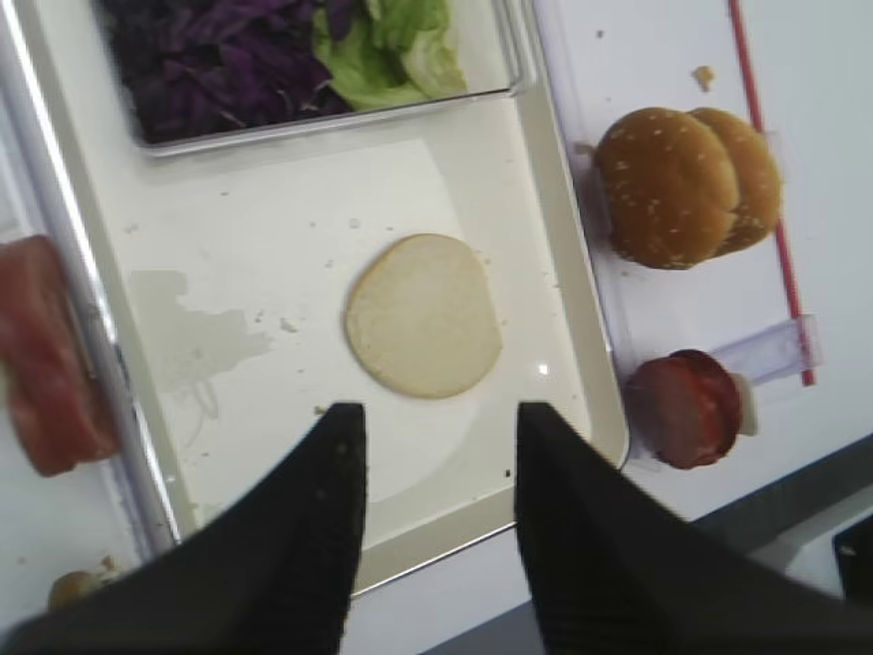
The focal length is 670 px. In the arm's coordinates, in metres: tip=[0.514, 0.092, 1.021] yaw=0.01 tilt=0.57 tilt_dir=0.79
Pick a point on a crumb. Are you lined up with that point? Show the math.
Crumb: at (704, 75)
Spot straight below the gripper: (239, 359)
Gap right in the image ≈ 0.301 m
Gap up in the image ≈ 0.181 m
Image right, in the arm's axes = (cos(yaw), sin(yaw)) = (cos(0.01), sin(0.01)) = (1.000, 0.010)
Image up, in the arm's axes = (-sin(yaw), cos(yaw)) = (-0.010, 1.000)
Move = gap right × image right + gap up × image up = 0.301 × (1.000, 0.010) + 0.181 × (-0.010, 1.000) = (0.299, 0.184) m
Target = tip + move = (0.514, 0.092) + (0.299, 0.184) = (0.813, 0.276) m
Distance to move = √(0.299² + 0.184²) = 0.351 m
Lined up (within 0.02 m)? 0.351 ≥ 0.02, so no
